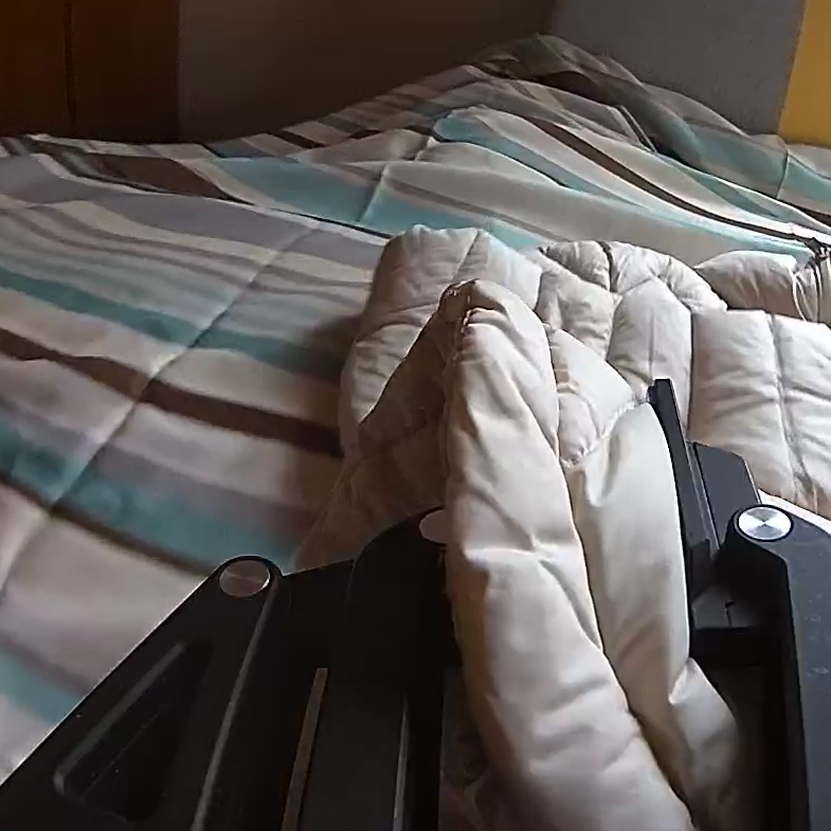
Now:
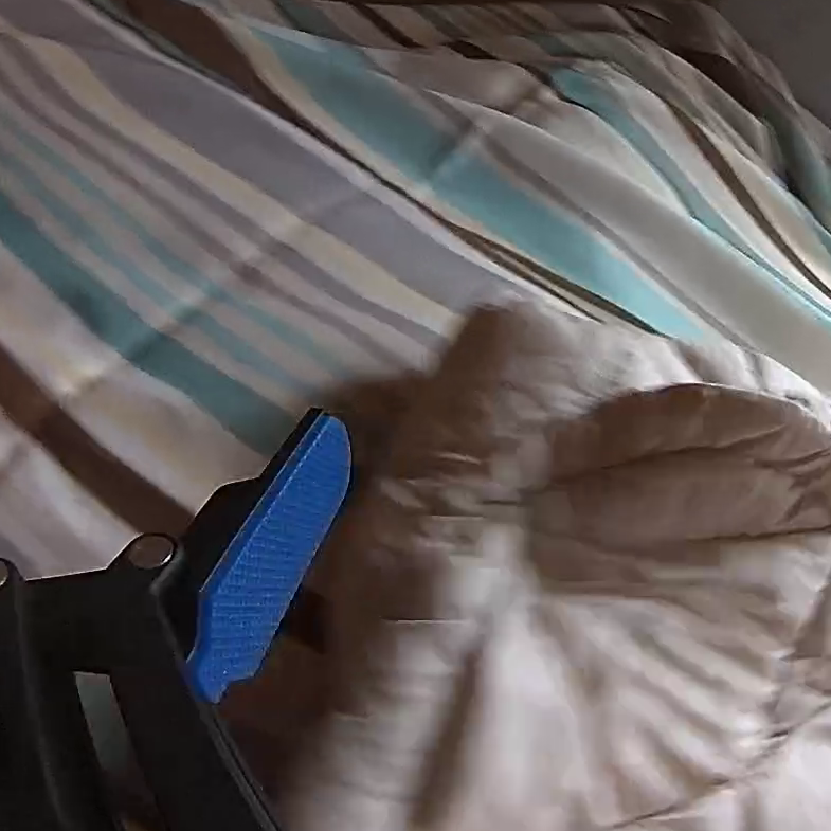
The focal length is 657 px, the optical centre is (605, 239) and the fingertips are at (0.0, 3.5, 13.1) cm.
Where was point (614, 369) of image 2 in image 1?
[479, 247]
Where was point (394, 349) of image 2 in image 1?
[354, 298]
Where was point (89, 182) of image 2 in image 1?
[133, 268]
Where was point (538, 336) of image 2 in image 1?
[422, 241]
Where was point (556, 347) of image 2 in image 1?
[435, 244]
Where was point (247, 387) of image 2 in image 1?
[268, 337]
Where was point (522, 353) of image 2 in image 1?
[414, 252]
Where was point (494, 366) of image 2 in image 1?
[402, 264]
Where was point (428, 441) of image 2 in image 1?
[376, 317]
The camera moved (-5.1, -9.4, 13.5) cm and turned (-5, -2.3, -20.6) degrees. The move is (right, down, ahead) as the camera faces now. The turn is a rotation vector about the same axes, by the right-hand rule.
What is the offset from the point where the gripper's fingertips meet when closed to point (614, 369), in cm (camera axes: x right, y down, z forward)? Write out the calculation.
In image 1: (479, 247)
Lens distortion: small
Without the rotation = (479, 247) rotated by (5, 2.3, 20.6) degrees = (520, 151)
Disparity in y = 151 − 369 = -218 px
Pixels from centre = 151 − 239 = -88 px
Depth = (focal length × move down − pixels from centre × move ahead) ÷ disparity = (657 × (-9.4) − (-88) × 13.5) ÷ (-218) = (-6175.8 − (-1188)) ÷ (-218) = -4987.8 ÷ (-218) = 22.9 cm
Right of the camera = (x − centre x) × depth ÷ focal length = (614 − 605) × 22.9 ÷ 657 = 0.3 cm
Down from the camera = (y − centre y) × depth ÷ focal length = (369 − 239) × 22.9 ÷ 657 = 4.5 cm
From the fingertips = (right, down, depth) − fingertips = (0.3, 4.5, 22.9) − (0.0, 3.5, 13.1) = (0.3, 1.0, 9.8) cm
Is that point where the fingertips would close? no
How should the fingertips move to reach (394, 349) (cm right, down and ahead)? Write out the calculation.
In image 1: (354, 298)
Lens distortion: small
Without the rotation = (354, 298) rotated by (5, 2.3, 20.6) degrees = (388, 155)
Disparity in y = 155 − 349 = -194 px
Pixels from centre = 155 − 239 = -84 px
Depth = (focal length × move down − pixels from centre × move ahead) ÷ disparity = (657 × (-9.4) − (-84) × 13.5) ÷ (-194) = (-6175.8 − (-1134)) ÷ (-194) = -5041.8 ÷ (-194) = 26.0 cm
Right of the camera ≈ -8.8 cm
Down from the camera ≈ 4.6 cm
From the fingertips = (right, down, depth) − fingertips = (-8.8, 4.6, 26.0) − (0.0, 3.5, 13.1) = (-8.8, 1.1, 12.9) cm
Is that point where the fingertips would close? no
